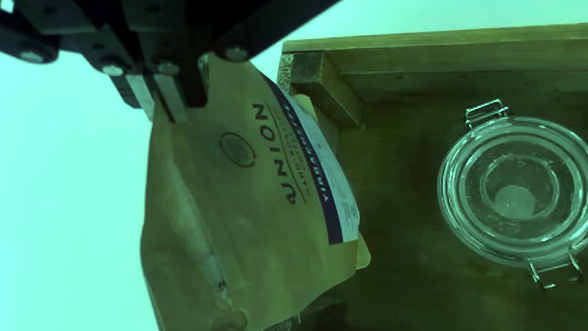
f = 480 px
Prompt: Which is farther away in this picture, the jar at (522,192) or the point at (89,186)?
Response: The point at (89,186).

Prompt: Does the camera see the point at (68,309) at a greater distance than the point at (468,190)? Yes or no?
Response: Yes.

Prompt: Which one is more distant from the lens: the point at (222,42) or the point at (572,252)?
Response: The point at (572,252).

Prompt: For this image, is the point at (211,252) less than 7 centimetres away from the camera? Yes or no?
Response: No.

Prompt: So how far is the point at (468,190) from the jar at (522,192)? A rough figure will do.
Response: 3 centimetres.

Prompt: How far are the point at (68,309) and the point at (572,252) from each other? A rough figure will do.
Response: 50 centimetres.

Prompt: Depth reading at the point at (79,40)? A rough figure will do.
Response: 11 centimetres.

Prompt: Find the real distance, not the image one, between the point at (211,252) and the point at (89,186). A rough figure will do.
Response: 46 centimetres.

